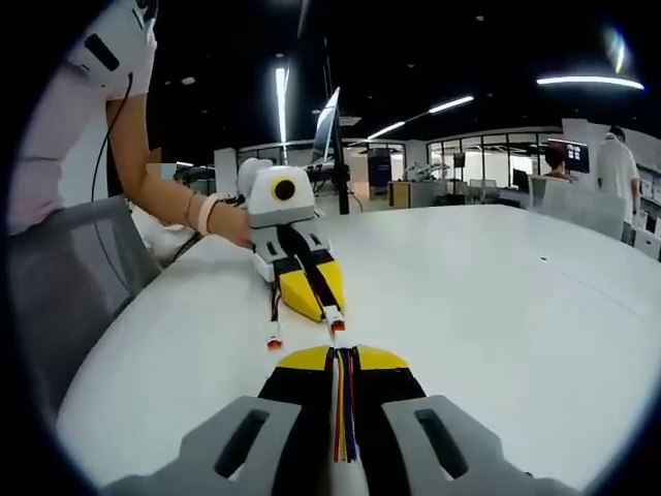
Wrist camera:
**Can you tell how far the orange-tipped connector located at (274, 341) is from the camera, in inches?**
5.9 inches.

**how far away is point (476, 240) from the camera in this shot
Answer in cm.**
34.4 centimeters.

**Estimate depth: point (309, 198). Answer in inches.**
9.4 inches.

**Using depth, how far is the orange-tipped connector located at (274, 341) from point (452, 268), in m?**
0.221 meters.

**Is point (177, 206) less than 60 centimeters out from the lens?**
Yes.

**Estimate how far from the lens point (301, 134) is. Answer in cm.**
522.4 centimeters.

